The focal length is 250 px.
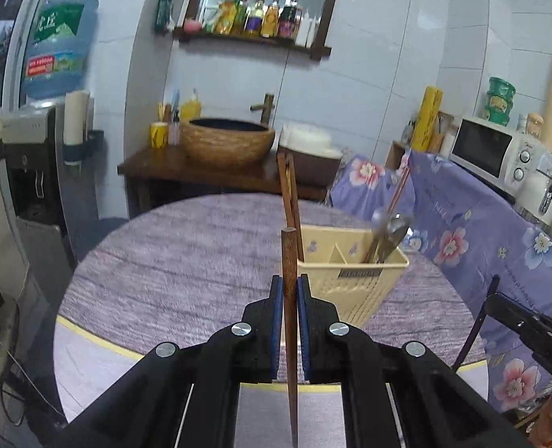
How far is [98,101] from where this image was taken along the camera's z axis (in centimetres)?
67.4

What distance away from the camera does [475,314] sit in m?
0.55

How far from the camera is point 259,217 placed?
0.60m

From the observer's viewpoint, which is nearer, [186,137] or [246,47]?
[186,137]

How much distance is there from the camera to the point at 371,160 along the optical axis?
131.8 cm

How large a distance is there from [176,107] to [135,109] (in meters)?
0.30

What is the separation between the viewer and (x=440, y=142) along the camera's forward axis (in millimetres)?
994

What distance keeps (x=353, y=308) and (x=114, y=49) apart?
1.06 meters

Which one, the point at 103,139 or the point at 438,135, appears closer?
the point at 103,139

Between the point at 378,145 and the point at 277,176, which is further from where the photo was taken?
the point at 378,145

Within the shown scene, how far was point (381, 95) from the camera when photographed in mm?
1122

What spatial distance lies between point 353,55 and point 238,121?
0.69m

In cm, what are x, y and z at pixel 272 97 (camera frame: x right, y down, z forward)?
(-2.0, -58.8, 103.7)

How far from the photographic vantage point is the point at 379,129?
1.22 metres

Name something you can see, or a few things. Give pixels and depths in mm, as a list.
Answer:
- cream perforated plastic utensil holder (350, 279): 249 mm

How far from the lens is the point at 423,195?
0.96 metres

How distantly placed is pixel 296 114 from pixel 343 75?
0.33m

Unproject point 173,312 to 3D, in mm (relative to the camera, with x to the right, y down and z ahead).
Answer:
(-151, 128, 321)
